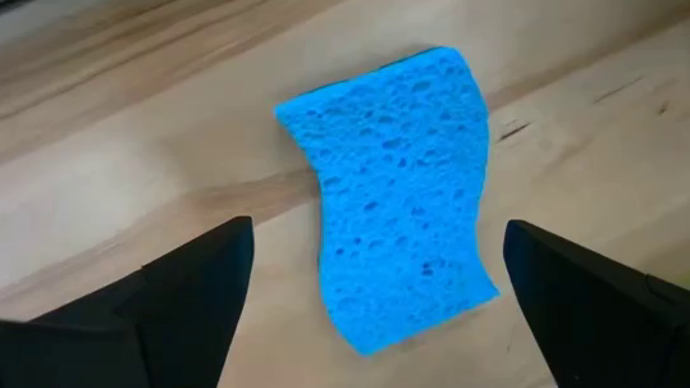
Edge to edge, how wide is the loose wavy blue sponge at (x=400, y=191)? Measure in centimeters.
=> 6.1 cm
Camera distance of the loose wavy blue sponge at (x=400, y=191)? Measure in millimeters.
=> 143 mm
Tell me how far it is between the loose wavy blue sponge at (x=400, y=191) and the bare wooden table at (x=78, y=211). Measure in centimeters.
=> 10.8 cm
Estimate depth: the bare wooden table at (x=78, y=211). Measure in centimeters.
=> 13.7 cm
